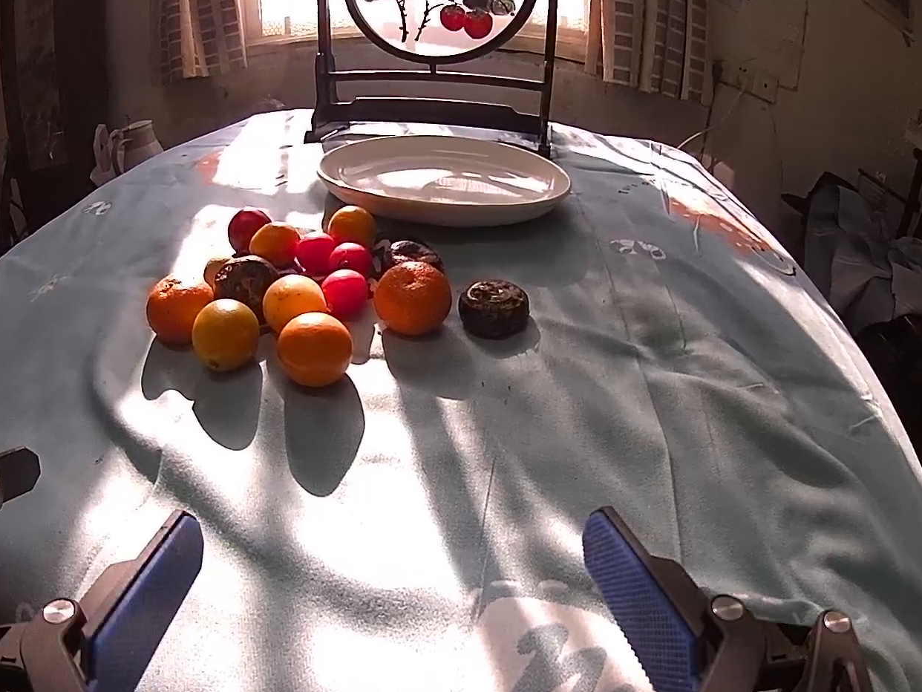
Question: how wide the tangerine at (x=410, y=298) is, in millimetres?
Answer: I'd estimate 44 mm.

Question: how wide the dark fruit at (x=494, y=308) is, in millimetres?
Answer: I'd estimate 42 mm.

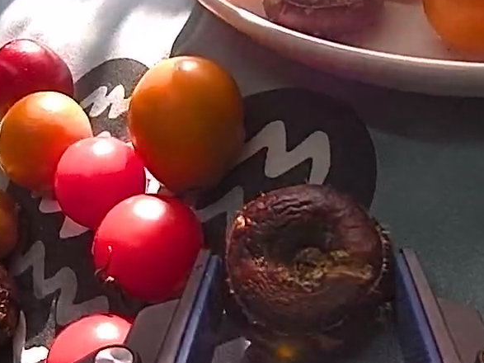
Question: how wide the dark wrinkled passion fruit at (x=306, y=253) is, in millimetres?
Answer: I'd estimate 37 mm.

